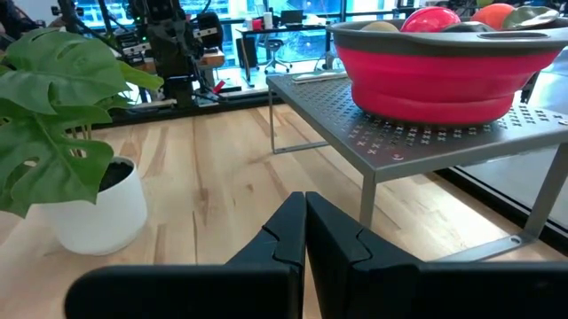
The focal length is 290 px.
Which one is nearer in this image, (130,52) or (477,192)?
(477,192)

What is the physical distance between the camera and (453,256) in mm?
295

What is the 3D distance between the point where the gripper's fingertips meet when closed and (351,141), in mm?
139

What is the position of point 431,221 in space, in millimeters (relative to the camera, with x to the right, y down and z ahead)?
(177, 76, 343)

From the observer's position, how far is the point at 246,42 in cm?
416.8

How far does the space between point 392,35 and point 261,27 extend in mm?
4347

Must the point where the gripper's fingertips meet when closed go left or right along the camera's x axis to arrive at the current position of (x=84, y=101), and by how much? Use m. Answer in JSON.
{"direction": "left", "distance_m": 0.155}

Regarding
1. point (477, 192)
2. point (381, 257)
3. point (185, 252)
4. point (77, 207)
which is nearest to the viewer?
point (381, 257)

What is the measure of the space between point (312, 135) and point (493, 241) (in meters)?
0.352

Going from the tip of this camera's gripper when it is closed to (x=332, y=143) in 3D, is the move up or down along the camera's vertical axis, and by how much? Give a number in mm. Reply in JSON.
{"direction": "up", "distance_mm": 31}

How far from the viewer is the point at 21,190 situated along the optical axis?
7.64 inches

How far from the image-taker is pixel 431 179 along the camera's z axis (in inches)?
16.66

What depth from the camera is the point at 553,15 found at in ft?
0.788

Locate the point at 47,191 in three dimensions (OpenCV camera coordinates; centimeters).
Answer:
(-16.5, 2.4, 20.1)

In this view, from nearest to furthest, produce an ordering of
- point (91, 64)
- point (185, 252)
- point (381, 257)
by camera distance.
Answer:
point (381, 257) < point (91, 64) < point (185, 252)

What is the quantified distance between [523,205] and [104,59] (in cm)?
46.1

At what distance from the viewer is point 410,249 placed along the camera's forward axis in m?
0.307

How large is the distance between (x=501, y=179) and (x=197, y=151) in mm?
482

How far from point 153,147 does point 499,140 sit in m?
0.549

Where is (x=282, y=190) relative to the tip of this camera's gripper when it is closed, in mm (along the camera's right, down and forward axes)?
(-11, 29, 308)

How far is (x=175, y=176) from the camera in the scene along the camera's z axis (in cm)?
46.4

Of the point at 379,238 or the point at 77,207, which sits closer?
the point at 379,238

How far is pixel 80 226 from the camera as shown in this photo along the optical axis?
28.3 cm

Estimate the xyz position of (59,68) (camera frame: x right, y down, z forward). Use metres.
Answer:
(-0.171, -0.068, 0.219)

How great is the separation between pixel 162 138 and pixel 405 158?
1.724ft

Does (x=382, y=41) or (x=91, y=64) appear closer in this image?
(x=382, y=41)

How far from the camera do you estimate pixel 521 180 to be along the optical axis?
0.384 m
